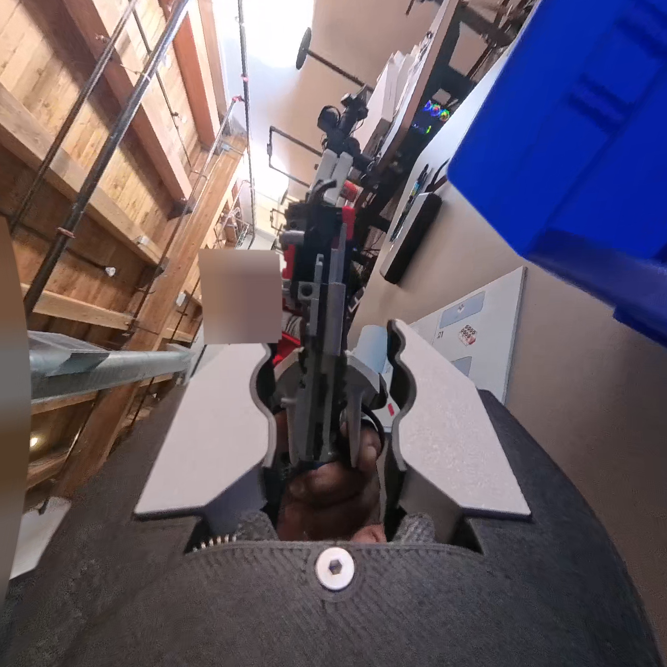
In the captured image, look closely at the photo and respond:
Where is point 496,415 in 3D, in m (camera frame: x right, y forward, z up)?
(0.044, 0.084, -0.022)

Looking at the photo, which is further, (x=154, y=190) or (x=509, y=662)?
(x=154, y=190)

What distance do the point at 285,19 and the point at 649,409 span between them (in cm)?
531.5

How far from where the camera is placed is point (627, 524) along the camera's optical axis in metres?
0.113

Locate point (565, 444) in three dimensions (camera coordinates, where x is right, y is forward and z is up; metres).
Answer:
(0.109, 0.146, -0.052)

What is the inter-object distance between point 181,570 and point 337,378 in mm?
106

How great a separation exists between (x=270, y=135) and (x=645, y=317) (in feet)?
16.995

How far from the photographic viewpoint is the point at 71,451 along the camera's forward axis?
4.758 meters

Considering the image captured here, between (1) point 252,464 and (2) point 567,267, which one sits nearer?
(1) point 252,464

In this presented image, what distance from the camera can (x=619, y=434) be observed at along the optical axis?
12.8cm

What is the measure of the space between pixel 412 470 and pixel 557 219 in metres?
0.137

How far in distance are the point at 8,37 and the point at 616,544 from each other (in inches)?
155.45

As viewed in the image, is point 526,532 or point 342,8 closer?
point 526,532

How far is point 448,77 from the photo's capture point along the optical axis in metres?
1.206

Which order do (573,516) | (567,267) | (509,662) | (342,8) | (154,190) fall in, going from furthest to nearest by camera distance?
1. (154,190)
2. (342,8)
3. (567,267)
4. (573,516)
5. (509,662)

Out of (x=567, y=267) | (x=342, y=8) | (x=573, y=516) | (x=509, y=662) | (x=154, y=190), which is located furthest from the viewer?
(x=154, y=190)

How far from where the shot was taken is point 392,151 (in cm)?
113.6

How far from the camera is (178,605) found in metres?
0.044

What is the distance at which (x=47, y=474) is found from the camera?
4415 mm

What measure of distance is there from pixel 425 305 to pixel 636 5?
0.830 ft

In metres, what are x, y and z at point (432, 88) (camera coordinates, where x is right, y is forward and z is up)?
(0.339, 1.139, 0.838)

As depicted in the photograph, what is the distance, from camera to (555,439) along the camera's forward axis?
152 mm

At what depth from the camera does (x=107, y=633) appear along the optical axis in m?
0.042
